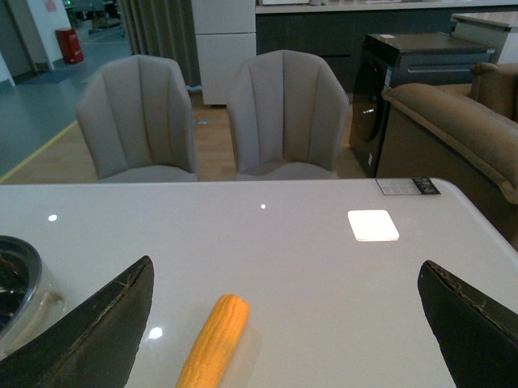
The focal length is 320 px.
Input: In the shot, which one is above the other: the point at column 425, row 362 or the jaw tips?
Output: the jaw tips
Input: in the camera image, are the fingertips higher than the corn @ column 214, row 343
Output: yes
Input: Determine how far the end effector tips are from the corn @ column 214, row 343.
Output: 0.332 metres
